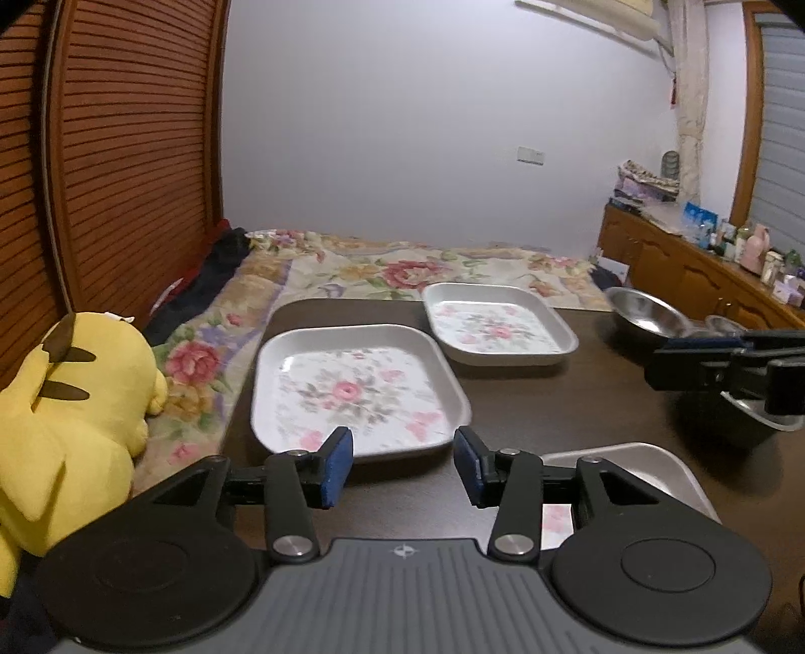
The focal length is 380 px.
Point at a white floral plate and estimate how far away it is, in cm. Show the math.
Location: (384, 382)
Edges: (253, 398), (460, 386)
Apparent span = sqrt((460 - 253)**2 + (398 - 386)**2) = 207 px
Actual span ~ 15.1 cm
Distance from the camera = focal length * actual span / apparent span = 380 * 15.1 / 207 = 27.7 cm
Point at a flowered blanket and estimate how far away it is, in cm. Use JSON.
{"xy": [205, 359], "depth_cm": 63.6}
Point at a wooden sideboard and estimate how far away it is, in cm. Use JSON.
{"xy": [686, 275], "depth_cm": 138.0}
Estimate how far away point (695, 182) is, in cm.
150.9
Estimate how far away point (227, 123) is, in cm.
162.3
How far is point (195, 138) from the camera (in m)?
0.84
